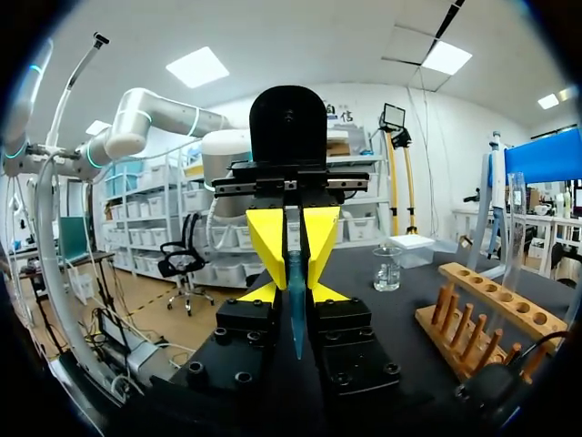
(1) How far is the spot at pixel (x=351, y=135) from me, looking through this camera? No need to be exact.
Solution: 7 feet
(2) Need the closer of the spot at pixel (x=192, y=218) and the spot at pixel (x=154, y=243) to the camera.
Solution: the spot at pixel (x=192, y=218)
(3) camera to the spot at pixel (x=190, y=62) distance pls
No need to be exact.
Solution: 5 feet
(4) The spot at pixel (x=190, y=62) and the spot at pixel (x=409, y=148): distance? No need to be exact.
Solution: 10 feet
